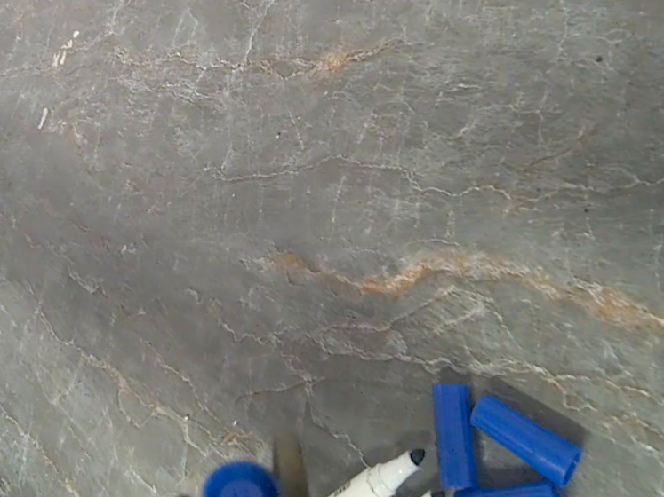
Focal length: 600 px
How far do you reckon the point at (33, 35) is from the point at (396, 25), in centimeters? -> about 35.5cm
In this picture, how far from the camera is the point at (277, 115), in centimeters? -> about 32.1cm
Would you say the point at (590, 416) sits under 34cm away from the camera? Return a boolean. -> true
